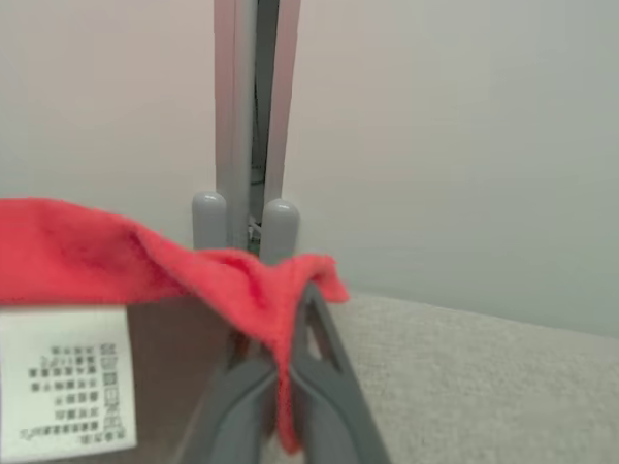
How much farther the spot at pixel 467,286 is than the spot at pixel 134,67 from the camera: 8 cm.
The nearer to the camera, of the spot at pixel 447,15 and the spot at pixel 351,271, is the spot at pixel 447,15.
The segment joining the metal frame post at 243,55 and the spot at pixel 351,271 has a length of 25 cm.
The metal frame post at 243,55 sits 46 cm from the camera.
